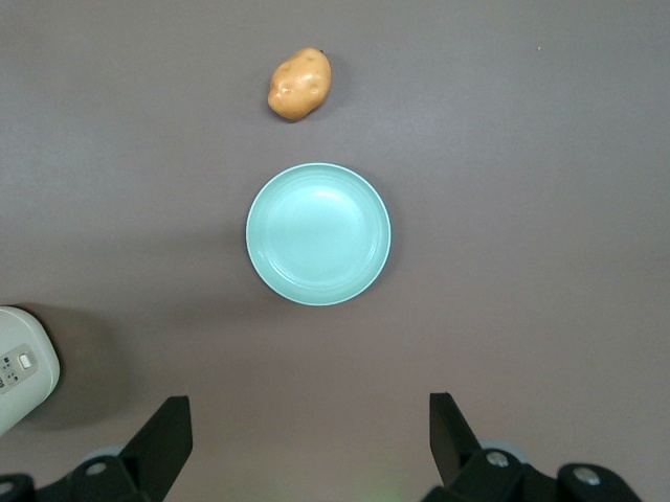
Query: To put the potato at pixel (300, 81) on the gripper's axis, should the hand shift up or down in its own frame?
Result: up
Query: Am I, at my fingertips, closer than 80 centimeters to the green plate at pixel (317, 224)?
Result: Yes
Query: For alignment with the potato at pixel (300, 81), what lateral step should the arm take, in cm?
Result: left 4.0
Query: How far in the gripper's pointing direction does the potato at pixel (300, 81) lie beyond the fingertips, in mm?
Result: 369
